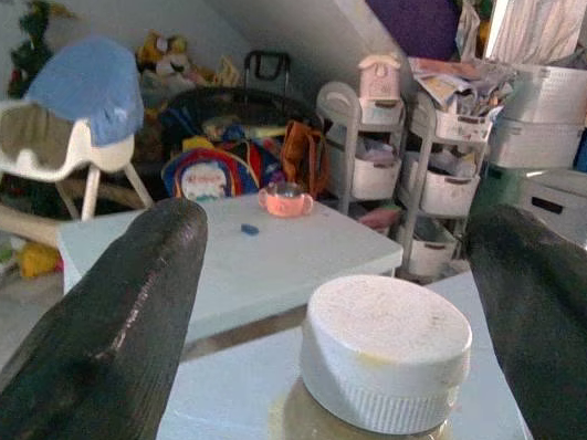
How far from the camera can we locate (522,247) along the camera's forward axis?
79 millimetres

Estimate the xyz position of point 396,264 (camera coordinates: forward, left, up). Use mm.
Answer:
(1029, -235, -101)

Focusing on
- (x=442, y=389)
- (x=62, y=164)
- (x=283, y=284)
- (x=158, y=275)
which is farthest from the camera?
(x=62, y=164)

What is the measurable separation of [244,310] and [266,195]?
359 millimetres

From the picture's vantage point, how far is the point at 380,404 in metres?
0.091

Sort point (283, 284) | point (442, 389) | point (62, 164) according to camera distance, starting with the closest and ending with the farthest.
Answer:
point (442, 389)
point (283, 284)
point (62, 164)

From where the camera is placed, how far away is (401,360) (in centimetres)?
8.9

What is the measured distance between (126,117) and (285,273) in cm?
63.6

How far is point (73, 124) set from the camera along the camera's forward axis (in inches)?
48.43

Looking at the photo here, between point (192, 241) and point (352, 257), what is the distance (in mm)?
925

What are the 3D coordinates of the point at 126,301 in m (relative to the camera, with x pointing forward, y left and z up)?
(0.063, 0.023, -0.011)

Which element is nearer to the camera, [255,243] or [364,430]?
[364,430]

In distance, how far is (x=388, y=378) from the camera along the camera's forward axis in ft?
0.292

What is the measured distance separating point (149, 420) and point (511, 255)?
6.7 cm

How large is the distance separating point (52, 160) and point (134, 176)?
20.9 centimetres

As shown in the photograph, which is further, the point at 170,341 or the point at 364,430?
the point at 364,430

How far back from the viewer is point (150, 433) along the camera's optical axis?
6.8 centimetres

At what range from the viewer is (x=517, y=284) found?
8.0cm

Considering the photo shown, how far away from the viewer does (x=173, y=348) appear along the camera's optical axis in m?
0.076

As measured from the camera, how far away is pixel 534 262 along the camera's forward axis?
75 millimetres

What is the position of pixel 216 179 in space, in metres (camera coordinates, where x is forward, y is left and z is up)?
(1.317, 0.224, 0.119)

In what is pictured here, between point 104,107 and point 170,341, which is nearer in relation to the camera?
point 170,341
